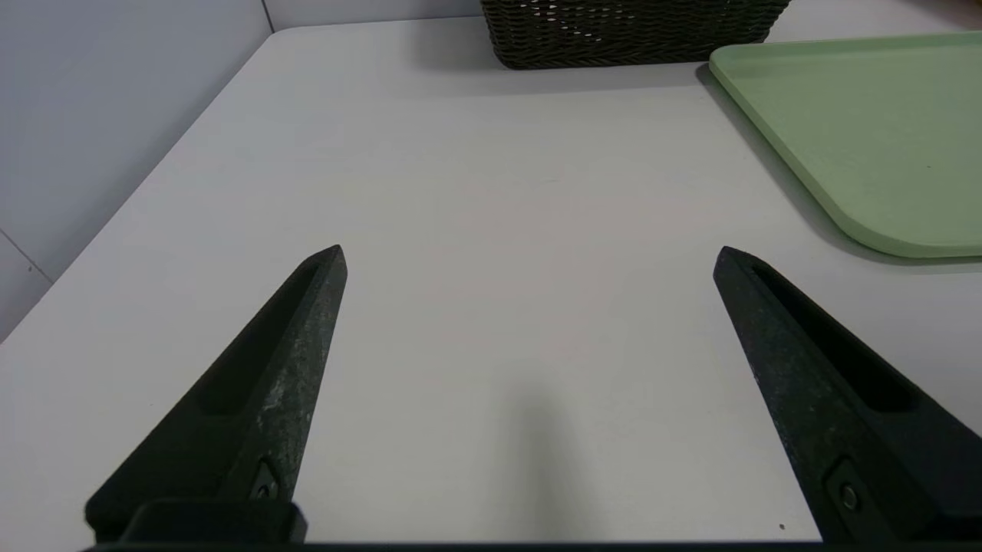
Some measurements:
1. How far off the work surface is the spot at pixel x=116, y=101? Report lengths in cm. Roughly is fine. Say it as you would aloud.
four centimetres
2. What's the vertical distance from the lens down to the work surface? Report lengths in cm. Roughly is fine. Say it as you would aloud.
eighteen centimetres
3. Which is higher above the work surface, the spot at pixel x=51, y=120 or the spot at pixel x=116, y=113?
the spot at pixel x=51, y=120
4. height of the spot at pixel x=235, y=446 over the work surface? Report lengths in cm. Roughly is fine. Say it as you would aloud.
twelve centimetres
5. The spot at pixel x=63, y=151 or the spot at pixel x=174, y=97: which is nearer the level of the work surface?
the spot at pixel x=174, y=97
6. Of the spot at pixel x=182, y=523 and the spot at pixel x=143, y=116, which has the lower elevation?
the spot at pixel x=143, y=116
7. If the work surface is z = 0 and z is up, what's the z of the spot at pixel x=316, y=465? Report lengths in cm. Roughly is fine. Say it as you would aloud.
zero centimetres
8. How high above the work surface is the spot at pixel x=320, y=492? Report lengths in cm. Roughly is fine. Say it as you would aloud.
zero centimetres
